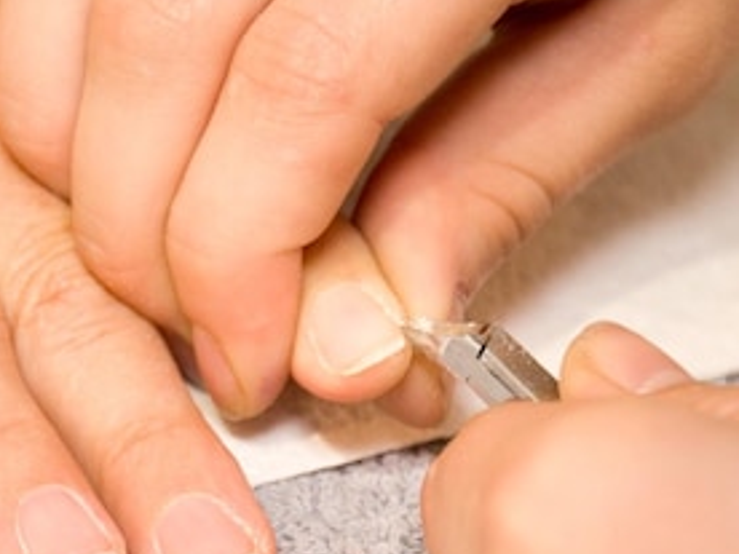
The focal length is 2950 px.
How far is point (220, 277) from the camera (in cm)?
37.2
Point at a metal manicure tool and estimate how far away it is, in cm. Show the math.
Location: (483, 359)
Opposite edges: (405, 322), (558, 394)
Size in pixels = √((558 - 405)² + (394 - 322)²) = 169 px
Physical size ≈ 2.1 cm
Distance from the camera = focal length · physical size / size in pixels = 2950 · 2.1 / 169 = 36.7 cm
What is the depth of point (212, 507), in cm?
37.1
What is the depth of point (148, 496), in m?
0.38
